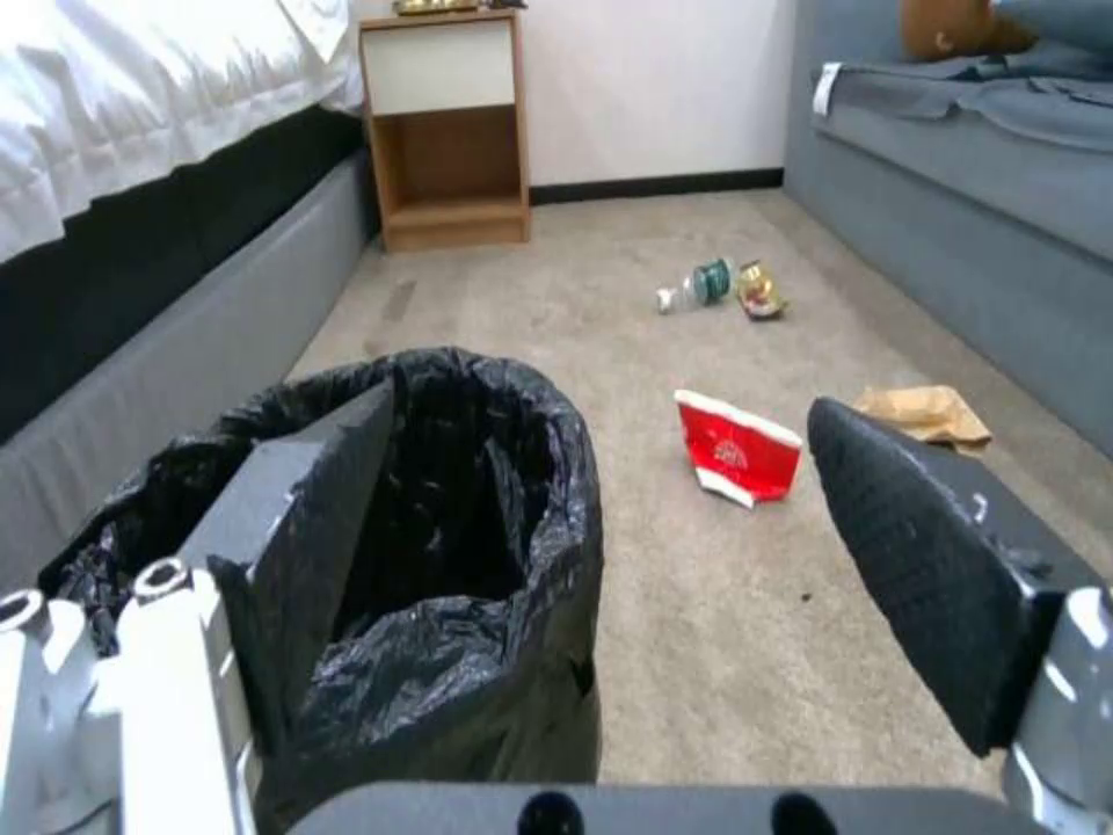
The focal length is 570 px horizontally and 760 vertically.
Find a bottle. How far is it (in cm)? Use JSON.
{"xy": [708, 285], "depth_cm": 116.1}
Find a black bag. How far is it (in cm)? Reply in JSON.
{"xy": [470, 688], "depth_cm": 22.0}
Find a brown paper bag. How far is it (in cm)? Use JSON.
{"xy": [933, 413], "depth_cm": 73.8}
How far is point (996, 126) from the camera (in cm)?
86.9
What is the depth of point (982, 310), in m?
0.937
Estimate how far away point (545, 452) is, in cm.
34.5
